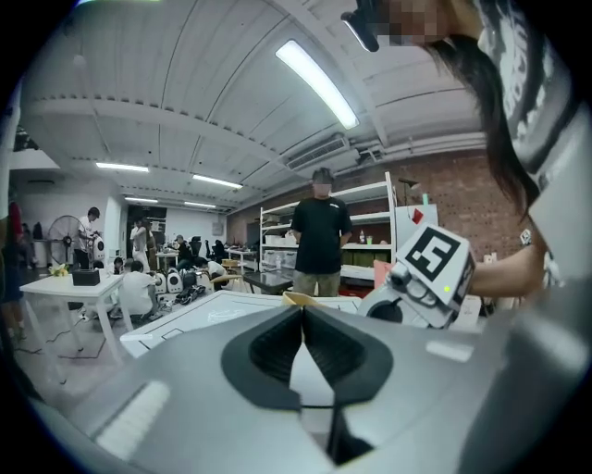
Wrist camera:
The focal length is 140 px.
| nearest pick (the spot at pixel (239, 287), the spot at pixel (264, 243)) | spot at pixel (239, 287) |
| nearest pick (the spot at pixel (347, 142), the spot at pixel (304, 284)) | spot at pixel (304, 284) |
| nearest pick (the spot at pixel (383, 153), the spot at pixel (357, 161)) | spot at pixel (383, 153) |
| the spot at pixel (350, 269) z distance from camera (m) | 2.1 |
